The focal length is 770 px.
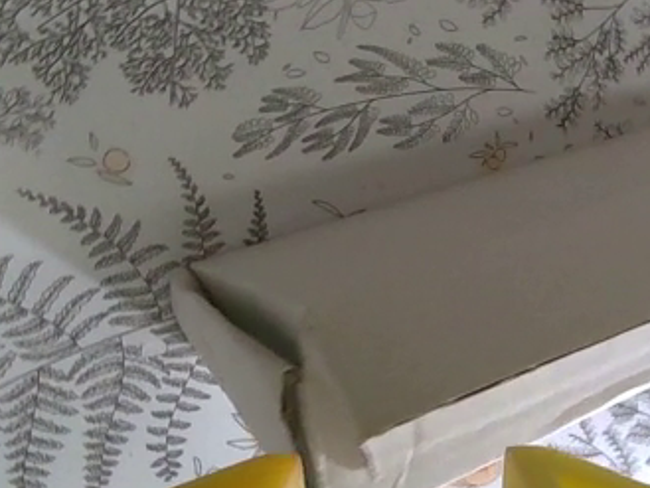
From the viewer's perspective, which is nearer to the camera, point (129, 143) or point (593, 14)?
point (129, 143)

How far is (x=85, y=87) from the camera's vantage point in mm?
229

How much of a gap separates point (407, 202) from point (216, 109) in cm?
6.9

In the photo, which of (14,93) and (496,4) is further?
(496,4)

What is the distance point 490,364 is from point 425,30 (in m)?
0.162

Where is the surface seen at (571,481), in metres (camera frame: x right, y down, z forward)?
(0.027, 0.025, 0.082)

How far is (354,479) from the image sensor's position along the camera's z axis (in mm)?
121

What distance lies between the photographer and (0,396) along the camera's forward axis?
232 mm

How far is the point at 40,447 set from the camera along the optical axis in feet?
0.778

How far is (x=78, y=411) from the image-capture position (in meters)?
0.239

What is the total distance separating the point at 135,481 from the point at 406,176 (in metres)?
0.130

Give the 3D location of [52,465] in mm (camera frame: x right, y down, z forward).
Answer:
(-80, 65, 239)

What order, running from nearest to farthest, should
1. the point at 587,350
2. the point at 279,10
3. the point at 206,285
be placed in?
the point at 587,350 → the point at 206,285 → the point at 279,10

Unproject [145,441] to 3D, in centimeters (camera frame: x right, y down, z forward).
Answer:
(-5.5, 6.1, 24.6)

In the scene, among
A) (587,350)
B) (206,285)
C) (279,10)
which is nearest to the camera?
(587,350)

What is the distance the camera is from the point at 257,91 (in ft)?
0.801

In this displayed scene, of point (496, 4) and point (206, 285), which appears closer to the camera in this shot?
point (206, 285)

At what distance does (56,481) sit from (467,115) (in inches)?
6.94

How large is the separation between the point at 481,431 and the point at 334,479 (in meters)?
0.025

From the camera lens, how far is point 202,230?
24.4 cm

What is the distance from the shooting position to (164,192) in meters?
0.239

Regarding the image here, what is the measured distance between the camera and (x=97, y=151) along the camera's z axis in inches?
9.13

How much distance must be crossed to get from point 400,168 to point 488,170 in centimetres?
3.5
